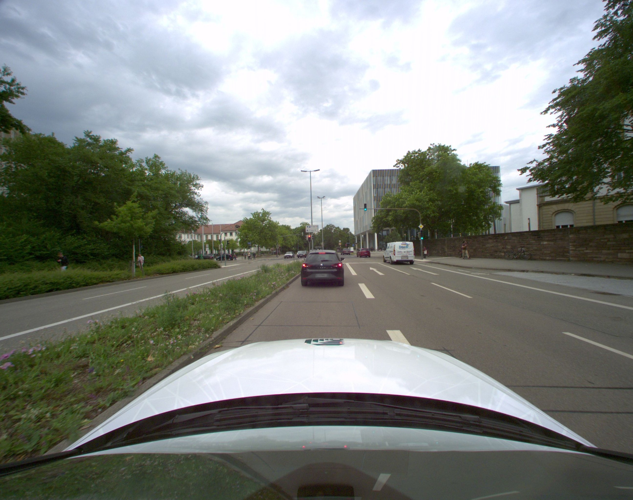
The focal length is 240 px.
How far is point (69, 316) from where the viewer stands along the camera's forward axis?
620cm

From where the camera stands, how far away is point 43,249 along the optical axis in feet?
54.6

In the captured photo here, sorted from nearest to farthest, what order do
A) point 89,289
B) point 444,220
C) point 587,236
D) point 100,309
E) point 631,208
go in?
point 100,309, point 89,289, point 587,236, point 631,208, point 444,220

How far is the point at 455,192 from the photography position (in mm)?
28732

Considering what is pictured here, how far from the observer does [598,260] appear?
14.2 m

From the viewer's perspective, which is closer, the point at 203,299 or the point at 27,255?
the point at 203,299

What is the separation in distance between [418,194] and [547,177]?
1552 centimetres

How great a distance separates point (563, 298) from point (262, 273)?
1054 centimetres

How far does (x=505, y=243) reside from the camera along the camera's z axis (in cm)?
2040

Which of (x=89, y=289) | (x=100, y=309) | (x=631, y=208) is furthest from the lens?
(x=631, y=208)

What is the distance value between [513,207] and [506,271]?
191ft

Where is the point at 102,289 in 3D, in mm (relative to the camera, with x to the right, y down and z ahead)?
(-11021, 2019, 11956)

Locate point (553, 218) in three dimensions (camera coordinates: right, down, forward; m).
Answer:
(28.48, -3.62, 28.94)

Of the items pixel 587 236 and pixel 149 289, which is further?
pixel 587 236

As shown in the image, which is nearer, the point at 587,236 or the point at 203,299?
the point at 203,299

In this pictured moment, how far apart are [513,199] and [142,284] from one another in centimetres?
7363

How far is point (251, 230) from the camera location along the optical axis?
63.7 m

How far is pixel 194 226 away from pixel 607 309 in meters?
46.3

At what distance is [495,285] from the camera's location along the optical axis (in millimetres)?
9331

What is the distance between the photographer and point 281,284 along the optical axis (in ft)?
29.3

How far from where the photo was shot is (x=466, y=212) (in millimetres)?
34644

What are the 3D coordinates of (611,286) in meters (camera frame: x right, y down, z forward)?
(10.38, 1.34, 8.45)

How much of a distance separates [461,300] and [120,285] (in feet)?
53.3
